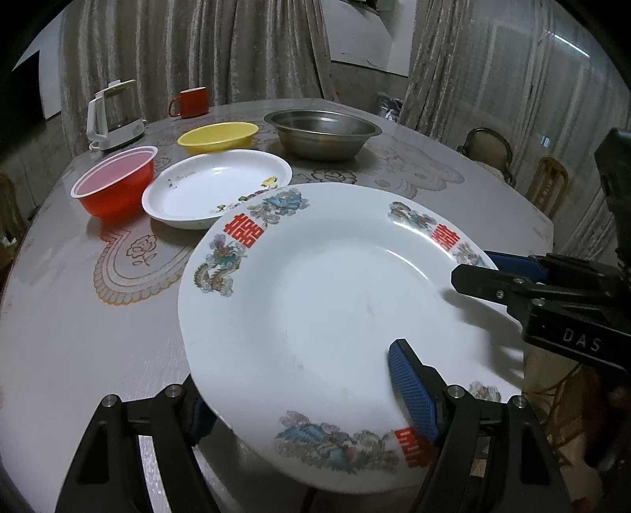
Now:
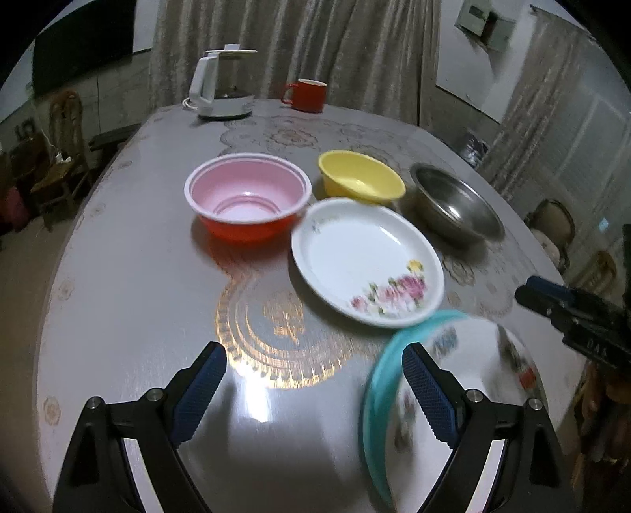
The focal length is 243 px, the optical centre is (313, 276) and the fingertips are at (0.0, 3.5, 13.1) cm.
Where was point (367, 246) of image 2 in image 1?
[221, 182]
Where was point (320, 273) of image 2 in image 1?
[172, 212]
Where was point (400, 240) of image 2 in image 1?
[256, 168]
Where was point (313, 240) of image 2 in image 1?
[169, 193]
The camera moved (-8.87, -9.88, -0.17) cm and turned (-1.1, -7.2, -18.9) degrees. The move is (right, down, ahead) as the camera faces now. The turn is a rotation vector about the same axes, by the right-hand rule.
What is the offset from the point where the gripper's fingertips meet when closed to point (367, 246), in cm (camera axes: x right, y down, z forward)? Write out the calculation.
Match in image 1: (221, 182)
Lens distortion: too large to triangulate
Estimated depth ≈ 24.9 cm
Right of the camera ≈ 5.7 cm
Down from the camera ≈ -3.1 cm
Offset = (right, down, depth) - fingertips = (5.7, -3.1, 24.9) - (0.0, 3.5, 13.1) = (5.7, -6.6, 11.8) cm
Would the fingertips close on that exact spot? no
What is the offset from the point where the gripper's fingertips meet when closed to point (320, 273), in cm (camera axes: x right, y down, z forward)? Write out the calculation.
Match in image 1: (172, 212)
Lens distortion: too large to triangulate
Estimated depth ≈ 21.5 cm
Right of the camera = (x - centre x) × depth / focal length = (320 - 313) × 21.5 / 243 = 0.6 cm
Down from the camera = (y - centre y) × depth / focal length = (273 - 276) × 21.5 / 243 = -0.3 cm
Offset = (right, down, depth) - fingertips = (0.6, -0.3, 21.5) - (0.0, 3.5, 13.1) = (0.6, -3.8, 8.4) cm
Would the fingertips close on that exact spot? no
